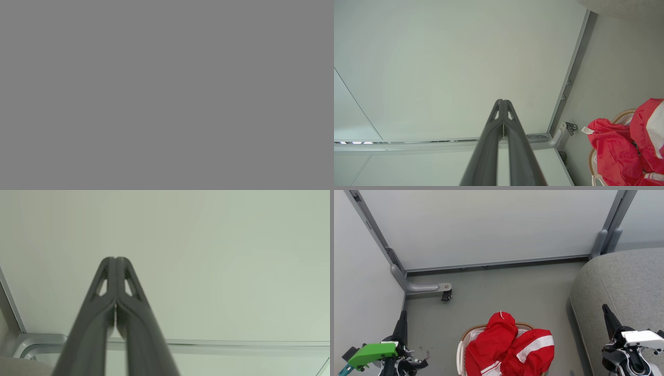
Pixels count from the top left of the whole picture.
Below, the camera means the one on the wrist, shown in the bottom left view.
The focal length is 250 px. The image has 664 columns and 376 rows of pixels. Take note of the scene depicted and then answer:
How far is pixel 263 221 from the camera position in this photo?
0.631 m

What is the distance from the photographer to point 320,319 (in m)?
0.881

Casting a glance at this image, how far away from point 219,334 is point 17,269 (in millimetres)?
711

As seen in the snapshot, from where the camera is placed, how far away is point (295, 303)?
82.2cm

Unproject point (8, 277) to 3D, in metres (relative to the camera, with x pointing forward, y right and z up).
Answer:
(0.697, -0.493, 0.009)

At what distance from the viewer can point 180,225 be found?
2.067 feet

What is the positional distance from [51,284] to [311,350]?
0.888 metres

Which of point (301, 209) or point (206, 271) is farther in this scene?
point (206, 271)

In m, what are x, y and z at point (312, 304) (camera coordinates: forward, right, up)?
(0.832, 0.429, -0.060)

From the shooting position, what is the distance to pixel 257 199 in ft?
1.946

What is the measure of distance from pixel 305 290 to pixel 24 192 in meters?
0.818

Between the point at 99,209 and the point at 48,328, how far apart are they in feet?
1.747

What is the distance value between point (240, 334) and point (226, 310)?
13.6 centimetres

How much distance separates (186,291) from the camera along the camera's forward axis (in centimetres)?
78.3

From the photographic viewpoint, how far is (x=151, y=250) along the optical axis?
676mm

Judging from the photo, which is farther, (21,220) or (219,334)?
(219,334)

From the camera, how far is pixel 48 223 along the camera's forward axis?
590 mm

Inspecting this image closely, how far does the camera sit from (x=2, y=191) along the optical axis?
1.701 ft

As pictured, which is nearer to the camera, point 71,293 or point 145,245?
point 145,245

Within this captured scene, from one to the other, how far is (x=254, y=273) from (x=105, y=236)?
0.422 m

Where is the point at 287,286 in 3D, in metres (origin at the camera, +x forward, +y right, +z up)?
(0.773, 0.338, -0.005)

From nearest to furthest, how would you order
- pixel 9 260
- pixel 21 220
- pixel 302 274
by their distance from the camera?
pixel 21 220
pixel 9 260
pixel 302 274

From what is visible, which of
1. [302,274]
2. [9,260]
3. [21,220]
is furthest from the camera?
[302,274]
